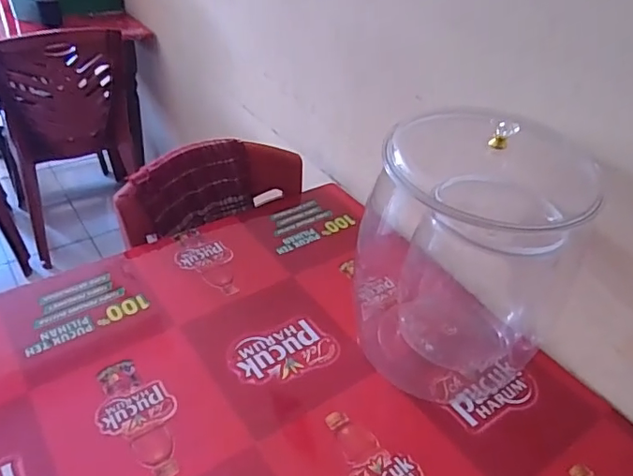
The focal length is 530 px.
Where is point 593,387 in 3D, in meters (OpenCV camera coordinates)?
(0.416, 0.225, 0.798)

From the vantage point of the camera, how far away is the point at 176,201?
103.6cm

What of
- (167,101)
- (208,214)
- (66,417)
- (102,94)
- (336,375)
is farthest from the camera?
(167,101)

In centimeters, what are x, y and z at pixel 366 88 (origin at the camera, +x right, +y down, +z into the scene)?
(9.6, -28.5, 101.5)

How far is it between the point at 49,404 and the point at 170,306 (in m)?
0.222

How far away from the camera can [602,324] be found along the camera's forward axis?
0.764m

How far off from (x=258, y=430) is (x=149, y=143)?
5.373 feet

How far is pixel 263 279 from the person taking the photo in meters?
0.928

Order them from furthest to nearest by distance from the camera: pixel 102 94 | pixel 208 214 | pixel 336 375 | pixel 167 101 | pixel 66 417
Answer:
pixel 167 101
pixel 102 94
pixel 208 214
pixel 336 375
pixel 66 417

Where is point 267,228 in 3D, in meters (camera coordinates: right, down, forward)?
(-0.096, -0.019, 1.041)

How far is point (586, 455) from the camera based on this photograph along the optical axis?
0.709m

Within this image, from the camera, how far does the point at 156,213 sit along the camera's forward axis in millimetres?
1017

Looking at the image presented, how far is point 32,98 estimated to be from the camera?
1.632 meters

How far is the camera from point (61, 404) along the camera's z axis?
27.96 inches

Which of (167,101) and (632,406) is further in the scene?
(167,101)

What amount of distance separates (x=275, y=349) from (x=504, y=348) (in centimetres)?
35.9

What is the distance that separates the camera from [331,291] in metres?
0.910

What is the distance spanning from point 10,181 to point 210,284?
5.640 feet

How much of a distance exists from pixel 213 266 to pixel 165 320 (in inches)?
5.71

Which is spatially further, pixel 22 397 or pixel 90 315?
pixel 90 315

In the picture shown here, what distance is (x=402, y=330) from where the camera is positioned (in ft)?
2.760

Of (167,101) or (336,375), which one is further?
(167,101)

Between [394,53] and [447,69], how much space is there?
0.372 feet
